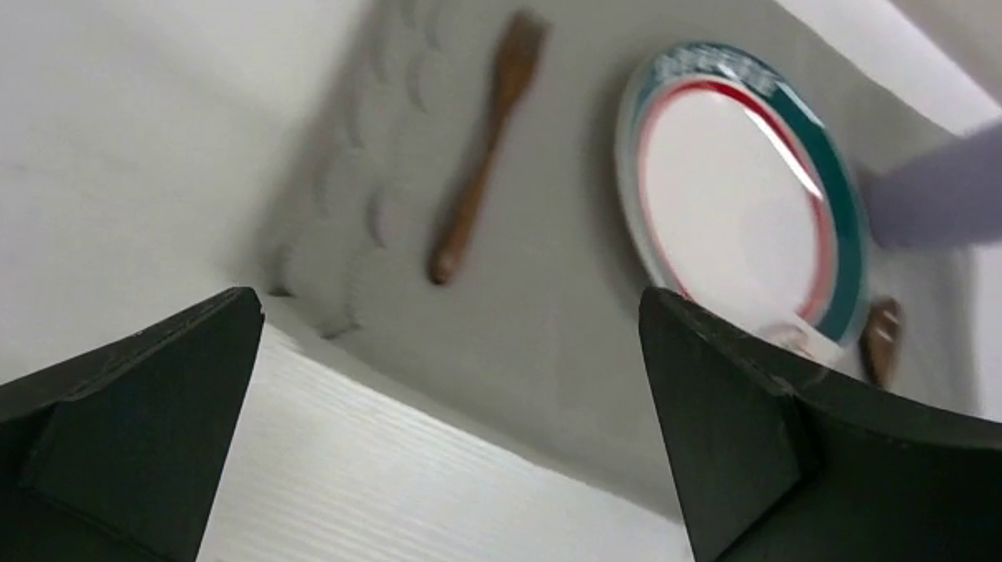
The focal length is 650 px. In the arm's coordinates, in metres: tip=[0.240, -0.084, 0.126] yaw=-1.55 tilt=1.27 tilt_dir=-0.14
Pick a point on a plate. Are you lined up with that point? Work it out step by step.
Plate: at (742, 208)
Going straight down, the gripper lands at: (321, 369)
Error right in the picture ≈ 0.241 m
Error up in the picture ≈ 0.109 m
Picture right, in the arm's axes = (cos(yaw), sin(yaw)) = (cos(-1.55), sin(-1.55)) = (0.021, -1.000)
Picture up, in the arm's axes = (-sin(yaw), cos(yaw)) = (1.000, 0.021)
Move = error right × picture right + error up × picture up = 0.241 × (0.021, -1.000) + 0.109 × (1.000, 0.021) = (0.114, -0.239) m
New position = tip + move = (0.240, -0.084) + (0.114, -0.239) = (0.354, -0.323) m
Distance to move = √(0.114² + (-0.239)²) = 0.265 m
Lined up (within 0.02 m)? 0.265 ≥ 0.02, so no
